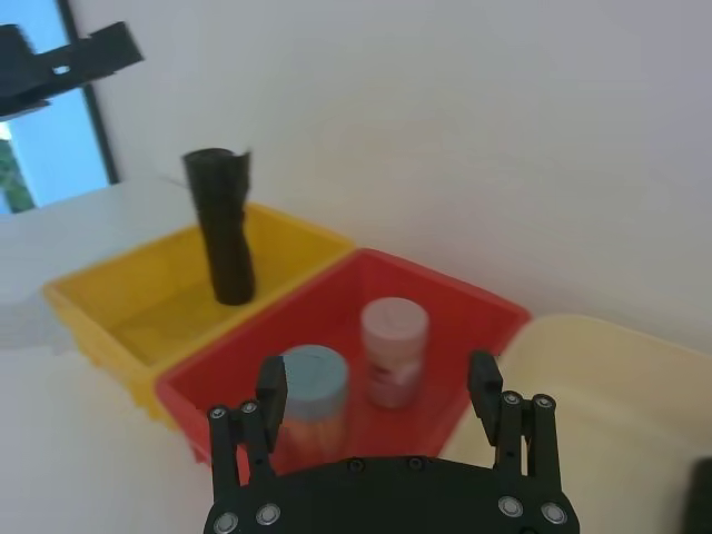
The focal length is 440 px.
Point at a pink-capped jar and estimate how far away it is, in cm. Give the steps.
Position in the image: (394, 323)
Endpoints: (395, 297), (395, 407)
Apparent span = 407 - 297 = 110 px
Physical span: about 8.6 cm
Distance from the camera = focal length * physical span / apparent span = 440 * 8.6 / 110 = 34.4 cm
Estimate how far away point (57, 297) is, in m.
0.371
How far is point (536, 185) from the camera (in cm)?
35.4
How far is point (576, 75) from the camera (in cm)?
29.6
